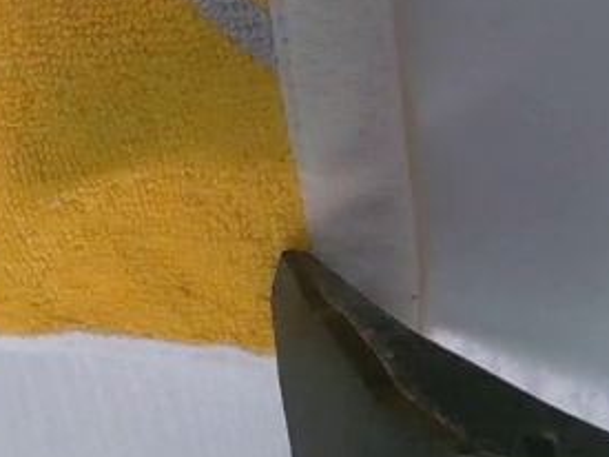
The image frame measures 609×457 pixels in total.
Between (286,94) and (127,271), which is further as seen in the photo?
(127,271)

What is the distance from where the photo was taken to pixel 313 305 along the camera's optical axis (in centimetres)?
12.6

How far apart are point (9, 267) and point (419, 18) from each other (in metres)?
0.094

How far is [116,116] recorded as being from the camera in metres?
0.154

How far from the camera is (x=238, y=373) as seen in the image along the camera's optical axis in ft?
0.558

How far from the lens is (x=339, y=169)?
143mm

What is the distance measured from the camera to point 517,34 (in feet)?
0.402

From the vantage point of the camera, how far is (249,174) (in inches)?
5.89

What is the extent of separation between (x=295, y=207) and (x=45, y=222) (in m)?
0.050

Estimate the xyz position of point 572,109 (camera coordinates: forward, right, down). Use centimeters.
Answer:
(12.5, 3.2, -1.5)

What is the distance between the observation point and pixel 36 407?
198mm

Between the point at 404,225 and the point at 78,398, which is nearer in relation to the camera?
the point at 404,225

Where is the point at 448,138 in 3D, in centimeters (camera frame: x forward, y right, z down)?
(13.3, 1.9, -1.2)

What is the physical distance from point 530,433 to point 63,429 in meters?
0.134

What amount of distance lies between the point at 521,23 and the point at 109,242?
81mm

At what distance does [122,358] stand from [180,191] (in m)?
0.041

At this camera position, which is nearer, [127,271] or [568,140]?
[568,140]

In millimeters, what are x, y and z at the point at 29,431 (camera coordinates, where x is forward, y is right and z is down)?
(203, -60, 44)

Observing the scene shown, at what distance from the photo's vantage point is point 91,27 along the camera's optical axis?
0.148m

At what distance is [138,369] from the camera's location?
18.0 cm
